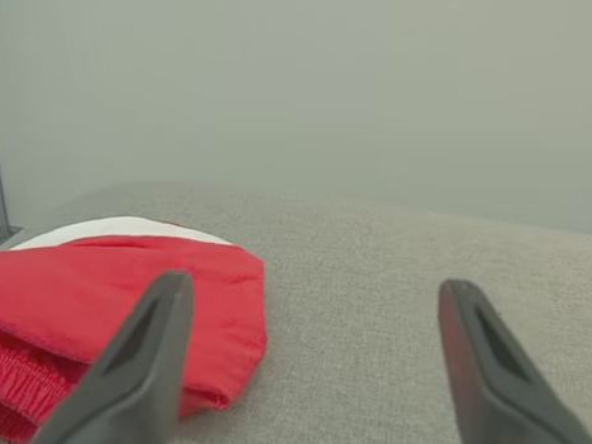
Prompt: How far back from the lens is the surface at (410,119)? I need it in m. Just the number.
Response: 0.865

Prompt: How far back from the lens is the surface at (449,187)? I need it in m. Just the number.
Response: 0.897

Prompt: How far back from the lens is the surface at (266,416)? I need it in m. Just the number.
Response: 0.288

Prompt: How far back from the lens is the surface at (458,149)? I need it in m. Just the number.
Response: 0.873

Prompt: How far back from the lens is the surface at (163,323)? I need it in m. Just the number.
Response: 0.091

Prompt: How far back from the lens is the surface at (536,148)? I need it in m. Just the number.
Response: 0.853

